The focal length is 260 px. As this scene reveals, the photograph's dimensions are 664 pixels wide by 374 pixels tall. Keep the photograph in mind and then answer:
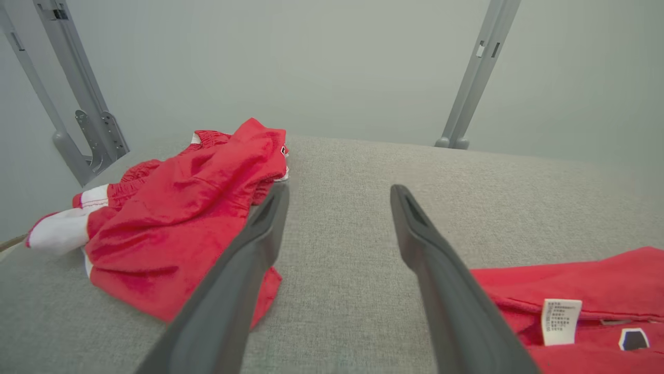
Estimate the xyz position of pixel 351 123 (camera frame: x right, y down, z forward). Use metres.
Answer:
(0.058, -0.158, 0.722)

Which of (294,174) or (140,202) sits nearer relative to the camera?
(140,202)

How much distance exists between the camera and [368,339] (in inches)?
6.96

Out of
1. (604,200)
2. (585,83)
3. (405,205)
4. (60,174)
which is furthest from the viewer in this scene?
(585,83)

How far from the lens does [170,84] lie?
0.66 meters

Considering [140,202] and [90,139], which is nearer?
[140,202]

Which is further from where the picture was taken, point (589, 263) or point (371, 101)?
point (371, 101)

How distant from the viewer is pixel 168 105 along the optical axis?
69.4 centimetres

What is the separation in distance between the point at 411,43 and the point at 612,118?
664mm

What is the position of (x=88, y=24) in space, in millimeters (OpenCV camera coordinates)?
(-588, -372, 572)

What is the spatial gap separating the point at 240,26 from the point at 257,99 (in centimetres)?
17.6

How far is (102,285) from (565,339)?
0.33 meters

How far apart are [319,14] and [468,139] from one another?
0.54 meters

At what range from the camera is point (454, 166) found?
14.72 inches

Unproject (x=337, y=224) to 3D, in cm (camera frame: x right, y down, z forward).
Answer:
(0.6, 4.6, 25.6)

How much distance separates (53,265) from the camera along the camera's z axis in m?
0.20

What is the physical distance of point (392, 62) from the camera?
2.041 feet

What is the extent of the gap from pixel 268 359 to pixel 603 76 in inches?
38.54

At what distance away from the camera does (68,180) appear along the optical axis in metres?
0.58

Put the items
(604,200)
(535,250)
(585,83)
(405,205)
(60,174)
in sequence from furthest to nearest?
(585,83)
(60,174)
(604,200)
(535,250)
(405,205)

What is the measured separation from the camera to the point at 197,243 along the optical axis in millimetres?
202

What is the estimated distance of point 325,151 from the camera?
380 millimetres

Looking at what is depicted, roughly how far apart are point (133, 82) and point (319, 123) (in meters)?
0.51
